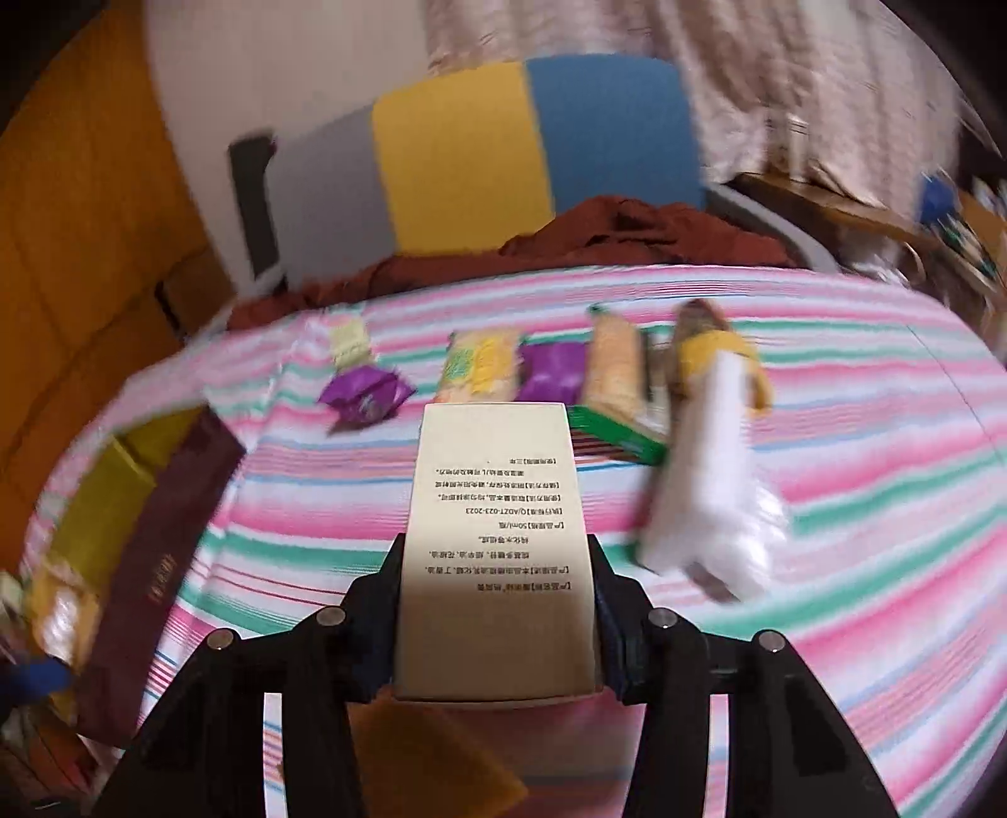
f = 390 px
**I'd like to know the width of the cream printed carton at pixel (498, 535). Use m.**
0.049 meters

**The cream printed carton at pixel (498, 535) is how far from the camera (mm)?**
102 millimeters from the camera.

